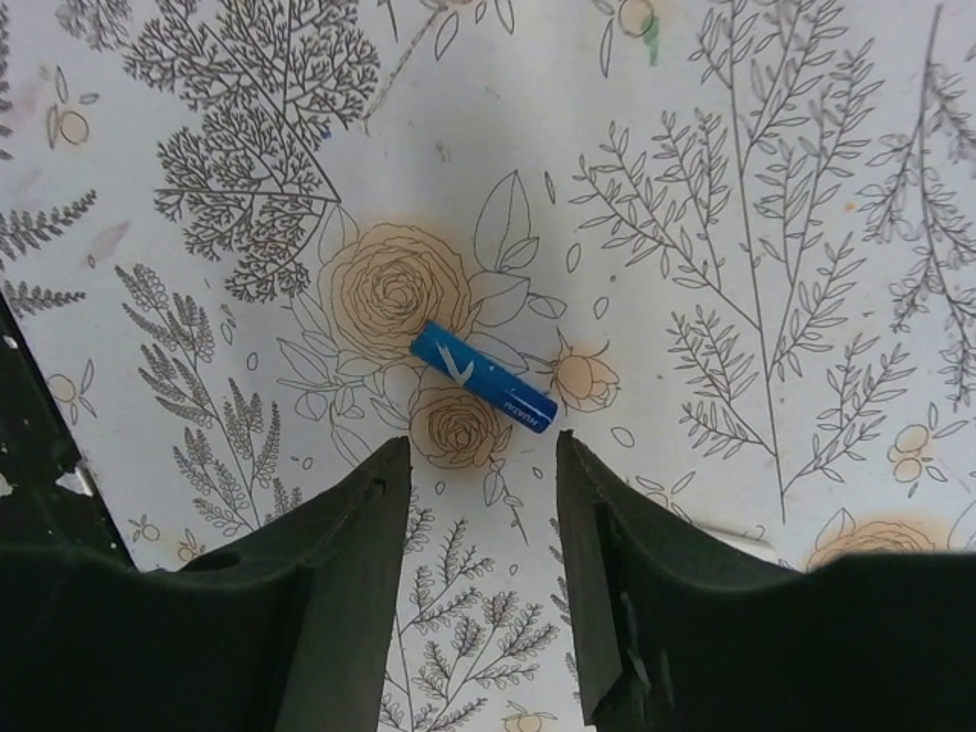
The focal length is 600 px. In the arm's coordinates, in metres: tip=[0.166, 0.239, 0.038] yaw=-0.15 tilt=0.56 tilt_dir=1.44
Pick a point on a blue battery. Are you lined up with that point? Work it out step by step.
Blue battery: at (435, 346)
Where the gripper would land: (485, 412)
Error right in the picture ≈ -0.013 m
Error up in the picture ≈ 0.021 m
Picture right, in the arm's axes = (cos(yaw), sin(yaw)) = (cos(-0.15), sin(-0.15)) = (0.989, -0.149)
Picture up, in the arm's axes = (-sin(yaw), cos(yaw)) = (0.149, 0.989)
Move = error right * picture right + error up * picture up = -0.013 * (0.989, -0.149) + 0.021 * (0.149, 0.989) = (-0.010, 0.023) m
Goal = tip + move = (0.166, 0.239) + (-0.010, 0.023) = (0.156, 0.262) m
Distance to move = sqrt((-0.010)^2 + 0.023^2) = 0.025 m
Lined up (within 0.02 m)? 0.025 >= 0.02, so no
